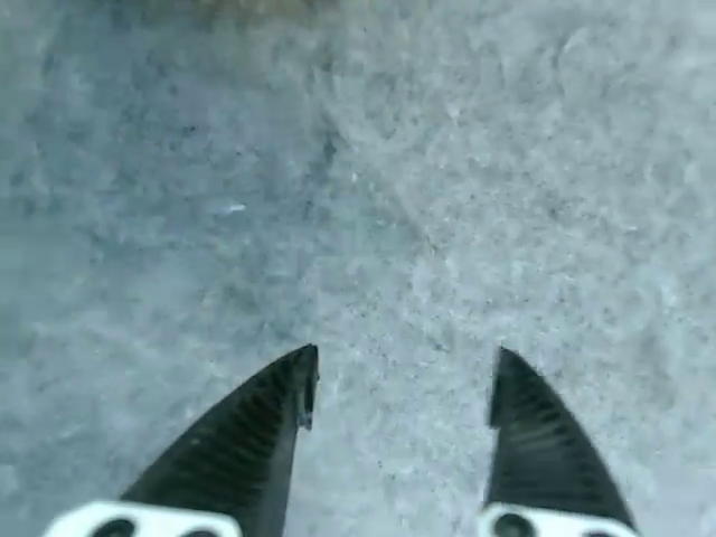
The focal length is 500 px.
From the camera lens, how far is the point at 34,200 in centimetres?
15.3

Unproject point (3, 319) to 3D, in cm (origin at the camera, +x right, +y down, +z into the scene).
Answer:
(-11.2, 1.5, 15.3)

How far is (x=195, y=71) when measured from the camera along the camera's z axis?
0.512ft

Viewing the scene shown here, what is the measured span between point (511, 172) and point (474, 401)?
77 millimetres

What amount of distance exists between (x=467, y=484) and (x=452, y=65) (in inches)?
5.45

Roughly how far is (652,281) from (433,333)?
77 millimetres

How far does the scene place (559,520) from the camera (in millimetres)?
77

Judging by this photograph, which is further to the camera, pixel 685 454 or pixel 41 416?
pixel 685 454

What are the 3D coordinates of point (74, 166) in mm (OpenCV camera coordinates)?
(-90, -31, 154)

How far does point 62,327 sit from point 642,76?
20.2cm

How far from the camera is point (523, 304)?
0.17 metres

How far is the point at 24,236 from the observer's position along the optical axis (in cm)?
15.3

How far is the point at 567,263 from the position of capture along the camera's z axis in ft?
0.56

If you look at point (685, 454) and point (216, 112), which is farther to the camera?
point (685, 454)

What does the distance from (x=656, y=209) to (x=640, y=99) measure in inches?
1.46

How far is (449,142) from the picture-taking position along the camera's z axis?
163 mm

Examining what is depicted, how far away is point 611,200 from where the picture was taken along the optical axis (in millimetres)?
169

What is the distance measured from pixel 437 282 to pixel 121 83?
4.57 inches

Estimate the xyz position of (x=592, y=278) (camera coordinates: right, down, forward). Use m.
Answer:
(0.075, 0.003, 0.170)

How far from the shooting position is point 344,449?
0.546 feet
